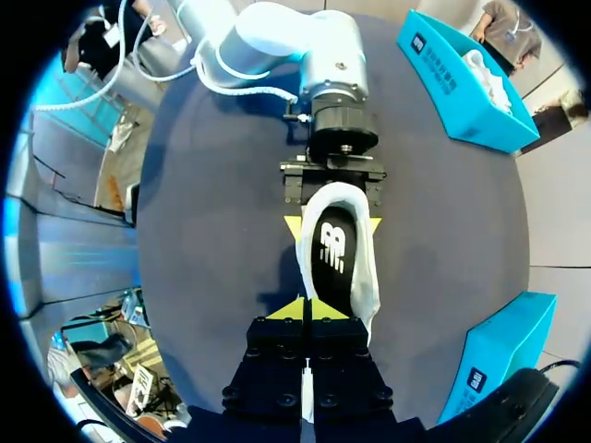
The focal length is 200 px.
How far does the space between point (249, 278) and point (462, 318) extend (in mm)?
405

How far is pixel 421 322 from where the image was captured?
0.864 ft

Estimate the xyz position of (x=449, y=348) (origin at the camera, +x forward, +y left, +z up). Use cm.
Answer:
(25.6, -28.5, -24.5)

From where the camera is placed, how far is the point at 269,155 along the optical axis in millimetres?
286

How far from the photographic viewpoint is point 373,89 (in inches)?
11.91

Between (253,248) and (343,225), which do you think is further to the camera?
(253,248)

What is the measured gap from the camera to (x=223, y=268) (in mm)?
269

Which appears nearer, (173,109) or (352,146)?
(352,146)

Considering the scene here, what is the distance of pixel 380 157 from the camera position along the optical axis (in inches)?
11.32

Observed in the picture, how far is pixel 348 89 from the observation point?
0.635 ft

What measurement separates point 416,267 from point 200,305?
35.4cm

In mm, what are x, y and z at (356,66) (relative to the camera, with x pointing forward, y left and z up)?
(184, -63, 209)

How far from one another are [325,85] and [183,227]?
298 millimetres

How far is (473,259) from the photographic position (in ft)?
0.896

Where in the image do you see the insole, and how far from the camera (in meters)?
(334,250), 0.233 meters

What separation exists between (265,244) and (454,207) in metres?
0.335

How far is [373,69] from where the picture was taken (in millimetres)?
309

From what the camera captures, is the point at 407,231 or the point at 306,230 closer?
the point at 306,230
